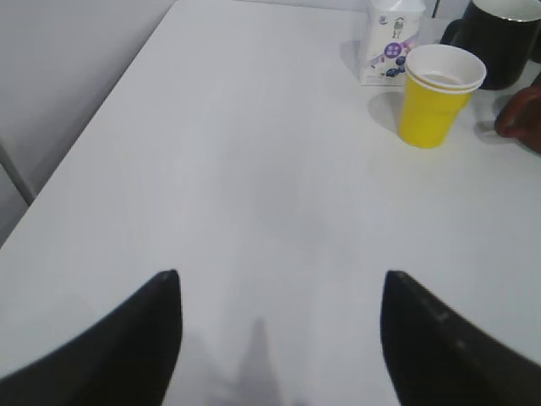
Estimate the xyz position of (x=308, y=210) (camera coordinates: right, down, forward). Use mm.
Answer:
(35, 19, 372)

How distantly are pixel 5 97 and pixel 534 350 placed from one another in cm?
48.7

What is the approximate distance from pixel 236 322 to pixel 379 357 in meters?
0.102

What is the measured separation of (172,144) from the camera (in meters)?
0.428

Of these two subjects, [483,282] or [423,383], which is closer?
[423,383]

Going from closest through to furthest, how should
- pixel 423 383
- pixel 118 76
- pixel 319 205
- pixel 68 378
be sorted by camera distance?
pixel 68 378
pixel 423 383
pixel 319 205
pixel 118 76

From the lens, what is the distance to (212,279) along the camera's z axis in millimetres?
323

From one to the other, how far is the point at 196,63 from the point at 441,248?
368 mm

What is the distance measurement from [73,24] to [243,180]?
0.256 meters

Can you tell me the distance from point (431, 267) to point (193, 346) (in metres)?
0.193

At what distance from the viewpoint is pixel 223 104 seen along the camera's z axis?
1.563 ft

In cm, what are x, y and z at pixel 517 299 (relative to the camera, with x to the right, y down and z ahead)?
(18.6, 8.3, 31.6)

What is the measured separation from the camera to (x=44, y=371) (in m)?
0.070

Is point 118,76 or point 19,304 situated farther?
point 118,76

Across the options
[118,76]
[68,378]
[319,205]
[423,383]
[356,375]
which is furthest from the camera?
[118,76]

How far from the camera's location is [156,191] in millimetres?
384

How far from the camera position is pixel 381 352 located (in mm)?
287

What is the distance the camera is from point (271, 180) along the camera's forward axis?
39.6 centimetres

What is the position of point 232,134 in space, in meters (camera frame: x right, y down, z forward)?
(-0.040, -0.057, 0.440)

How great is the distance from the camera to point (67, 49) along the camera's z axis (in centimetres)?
45.0

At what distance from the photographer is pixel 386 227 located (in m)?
0.360

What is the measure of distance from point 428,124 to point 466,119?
0.091 metres

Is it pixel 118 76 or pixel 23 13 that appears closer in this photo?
pixel 23 13
